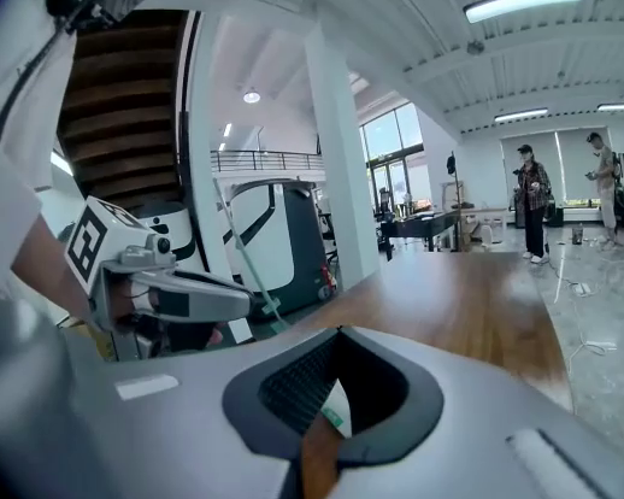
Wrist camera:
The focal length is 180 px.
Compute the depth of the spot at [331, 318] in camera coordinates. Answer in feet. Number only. 1.6
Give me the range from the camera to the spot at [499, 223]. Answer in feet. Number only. 10.8
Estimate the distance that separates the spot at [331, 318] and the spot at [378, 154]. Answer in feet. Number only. 25.0
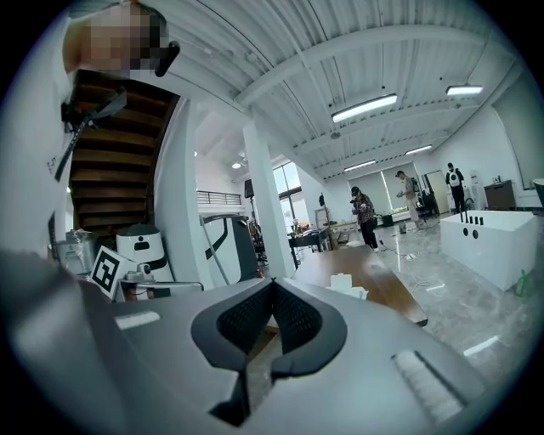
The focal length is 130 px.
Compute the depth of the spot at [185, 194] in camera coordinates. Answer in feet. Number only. 3.0
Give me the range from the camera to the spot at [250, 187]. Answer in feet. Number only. 7.7
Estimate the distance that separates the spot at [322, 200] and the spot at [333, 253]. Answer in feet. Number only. 8.1
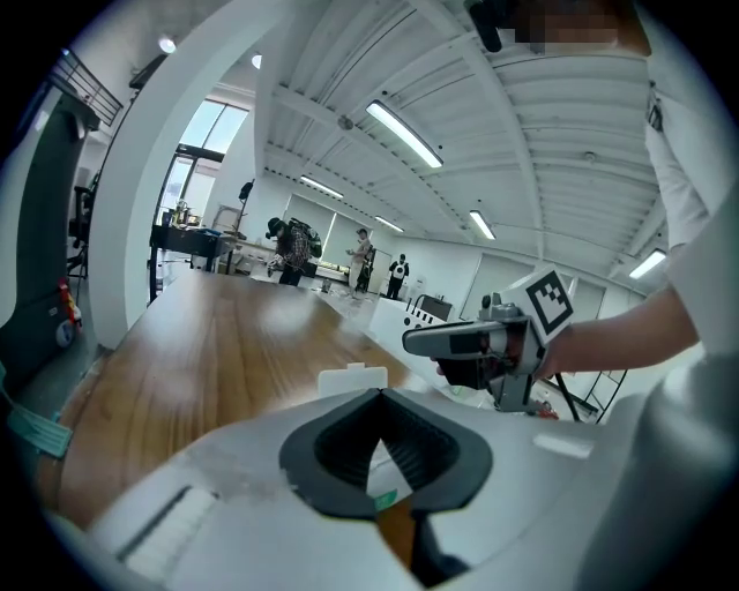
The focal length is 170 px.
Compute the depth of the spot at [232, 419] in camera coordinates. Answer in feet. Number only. 0.5
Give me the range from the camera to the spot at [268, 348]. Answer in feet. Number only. 1.1
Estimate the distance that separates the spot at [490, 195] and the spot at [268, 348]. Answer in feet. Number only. 11.9
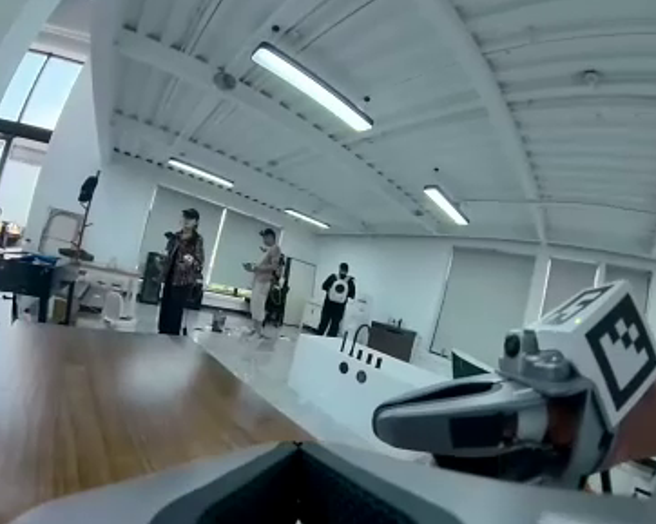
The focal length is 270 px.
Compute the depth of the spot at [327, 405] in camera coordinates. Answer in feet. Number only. 7.5
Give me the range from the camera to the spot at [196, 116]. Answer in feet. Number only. 10.3
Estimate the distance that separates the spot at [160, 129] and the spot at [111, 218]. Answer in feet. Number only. 6.9
